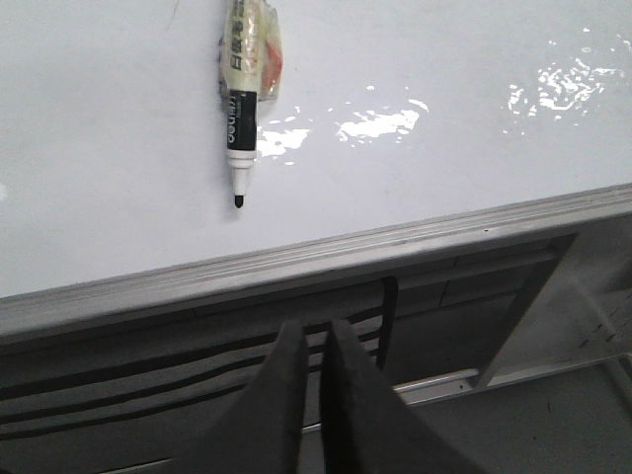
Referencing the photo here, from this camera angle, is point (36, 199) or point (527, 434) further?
point (527, 434)

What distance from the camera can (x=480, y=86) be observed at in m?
0.269

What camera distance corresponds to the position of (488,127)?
27.4 cm

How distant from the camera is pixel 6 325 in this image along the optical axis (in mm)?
246

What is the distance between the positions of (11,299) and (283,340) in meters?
0.209

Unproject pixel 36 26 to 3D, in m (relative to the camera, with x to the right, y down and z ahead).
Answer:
(-0.129, -0.088, 0.226)

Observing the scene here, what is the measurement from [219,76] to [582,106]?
0.670ft

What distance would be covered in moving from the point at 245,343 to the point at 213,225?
158 mm

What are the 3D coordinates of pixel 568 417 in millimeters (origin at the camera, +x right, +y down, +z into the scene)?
(526, 418, 1028)

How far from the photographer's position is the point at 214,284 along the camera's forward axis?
0.261 meters

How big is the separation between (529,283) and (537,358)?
9.75 inches

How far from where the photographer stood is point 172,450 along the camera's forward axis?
21.12 inches

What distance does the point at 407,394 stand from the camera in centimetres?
62.9

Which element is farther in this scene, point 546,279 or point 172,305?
point 546,279

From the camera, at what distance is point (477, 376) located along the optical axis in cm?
62.7

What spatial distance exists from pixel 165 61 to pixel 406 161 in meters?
0.135

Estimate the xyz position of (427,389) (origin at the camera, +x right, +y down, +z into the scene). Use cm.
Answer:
(14.4, 22.4, 63.7)

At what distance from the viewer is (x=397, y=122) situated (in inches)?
10.43

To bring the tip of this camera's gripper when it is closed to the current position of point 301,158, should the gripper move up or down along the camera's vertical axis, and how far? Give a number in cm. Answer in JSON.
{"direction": "up", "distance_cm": 6.4}

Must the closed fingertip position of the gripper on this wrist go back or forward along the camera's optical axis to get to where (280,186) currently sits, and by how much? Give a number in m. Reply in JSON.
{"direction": "forward", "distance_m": 0.144}

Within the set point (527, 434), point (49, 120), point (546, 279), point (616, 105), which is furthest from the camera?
point (527, 434)

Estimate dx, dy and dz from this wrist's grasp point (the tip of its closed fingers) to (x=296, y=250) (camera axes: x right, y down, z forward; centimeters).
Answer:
(-1.1, -1.5, 15.1)

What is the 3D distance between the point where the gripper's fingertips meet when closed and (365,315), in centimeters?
29.6

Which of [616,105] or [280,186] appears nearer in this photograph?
[280,186]

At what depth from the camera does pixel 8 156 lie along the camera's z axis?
235 mm

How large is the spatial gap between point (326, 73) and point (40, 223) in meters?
0.162

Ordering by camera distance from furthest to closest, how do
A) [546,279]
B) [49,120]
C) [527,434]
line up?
[527,434], [546,279], [49,120]
